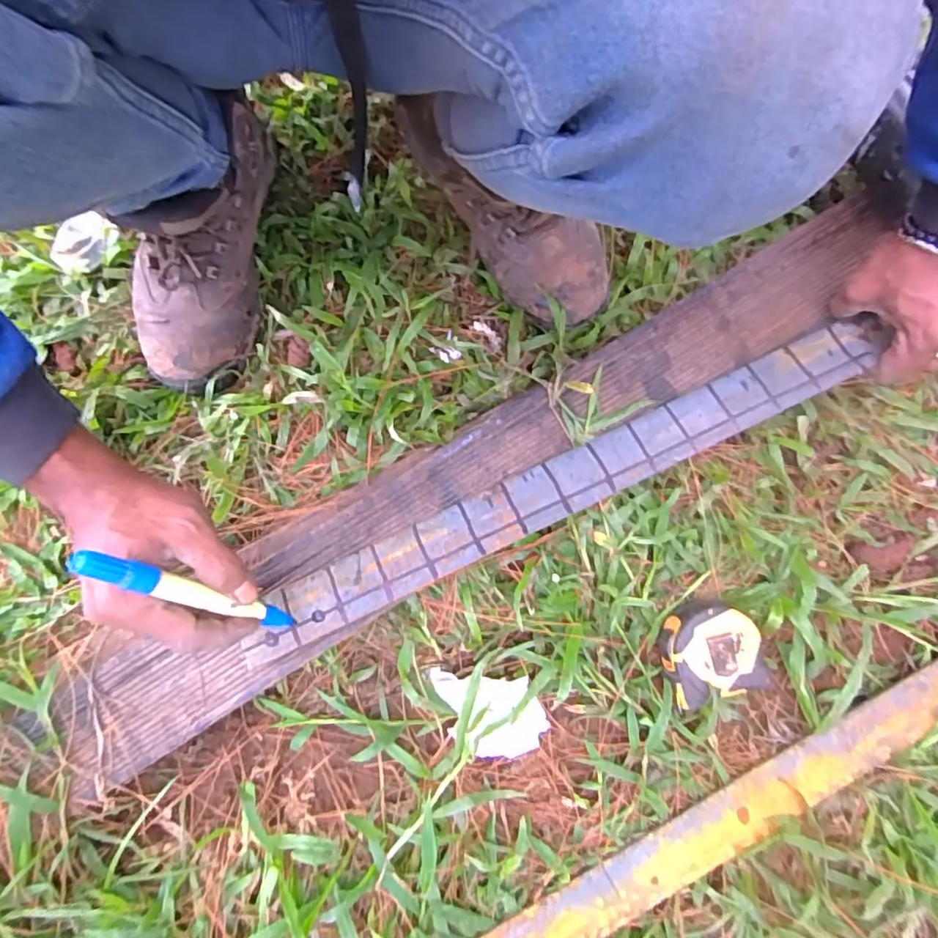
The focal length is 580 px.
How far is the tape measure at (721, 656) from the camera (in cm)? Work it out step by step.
Endpoints: (695, 600), (727, 698)
True span ≈ 8.6 cm
Apparent span = √((727 - 695)² + (698 - 600)²) = 103 px
Depth = focal length × true span / apparent span = 580 × 8.6 / 103 = 48.4 cm
